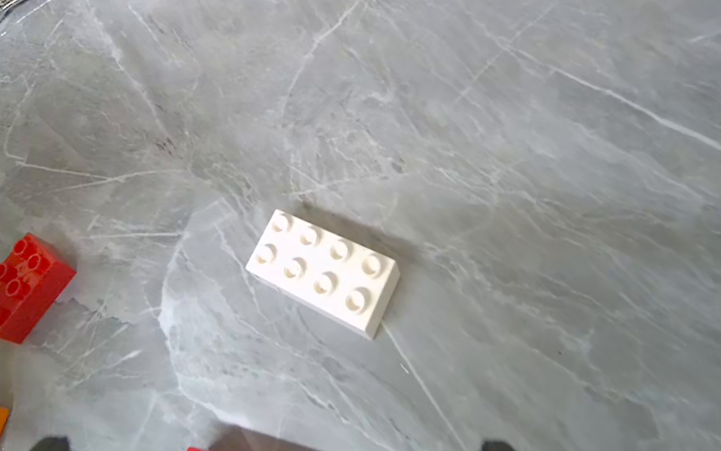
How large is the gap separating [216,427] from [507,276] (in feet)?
0.48

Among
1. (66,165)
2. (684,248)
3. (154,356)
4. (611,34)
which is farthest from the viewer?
(66,165)

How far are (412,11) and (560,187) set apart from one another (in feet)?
0.43

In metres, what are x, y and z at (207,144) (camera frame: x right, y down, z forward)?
(-0.095, -0.046, 0.301)

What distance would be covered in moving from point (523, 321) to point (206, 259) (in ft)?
0.51

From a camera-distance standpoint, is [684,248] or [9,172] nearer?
[684,248]

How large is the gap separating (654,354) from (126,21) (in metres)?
0.37

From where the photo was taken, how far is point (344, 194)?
10.71 inches

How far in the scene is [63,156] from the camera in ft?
1.05

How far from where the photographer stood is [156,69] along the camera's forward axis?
0.33 metres

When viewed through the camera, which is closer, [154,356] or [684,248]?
[684,248]

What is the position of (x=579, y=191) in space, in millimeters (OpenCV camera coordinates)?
(95, -16, 252)

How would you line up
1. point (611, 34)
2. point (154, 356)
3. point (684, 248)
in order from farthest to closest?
point (611, 34)
point (154, 356)
point (684, 248)

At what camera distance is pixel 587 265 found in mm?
240

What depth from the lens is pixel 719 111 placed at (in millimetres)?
255

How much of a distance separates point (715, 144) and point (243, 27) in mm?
260

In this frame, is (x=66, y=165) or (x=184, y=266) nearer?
(x=184, y=266)

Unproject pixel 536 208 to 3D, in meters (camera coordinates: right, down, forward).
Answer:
(0.077, -0.009, 0.253)

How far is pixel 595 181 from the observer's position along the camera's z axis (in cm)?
25.2

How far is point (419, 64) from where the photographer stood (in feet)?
0.96

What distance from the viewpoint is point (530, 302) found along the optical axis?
0.24 meters

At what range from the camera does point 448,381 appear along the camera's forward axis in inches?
9.11

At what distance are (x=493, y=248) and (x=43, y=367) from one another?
0.24 meters
